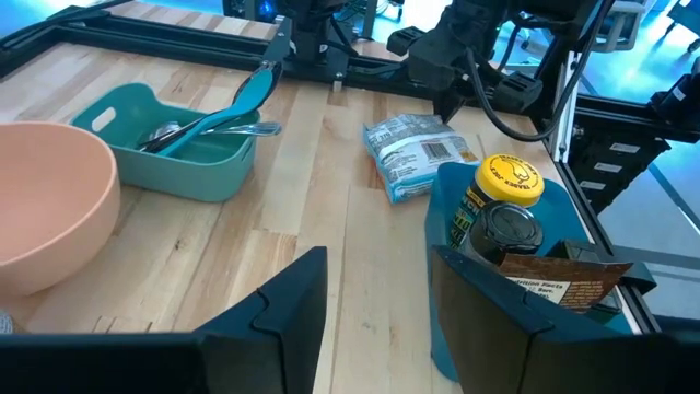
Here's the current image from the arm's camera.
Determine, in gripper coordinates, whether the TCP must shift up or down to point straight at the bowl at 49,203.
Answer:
down
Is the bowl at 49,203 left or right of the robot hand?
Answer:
left
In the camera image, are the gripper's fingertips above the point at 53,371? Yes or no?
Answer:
yes
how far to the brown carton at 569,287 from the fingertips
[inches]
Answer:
6.4
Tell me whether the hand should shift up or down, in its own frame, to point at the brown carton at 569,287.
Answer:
down
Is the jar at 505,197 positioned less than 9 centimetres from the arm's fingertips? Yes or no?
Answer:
no
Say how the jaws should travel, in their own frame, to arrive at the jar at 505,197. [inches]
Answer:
3.9 right; 1.1 down; 5.6 forward
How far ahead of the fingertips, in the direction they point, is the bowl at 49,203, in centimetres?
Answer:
18.4
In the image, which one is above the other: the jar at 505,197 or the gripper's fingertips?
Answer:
the jar at 505,197
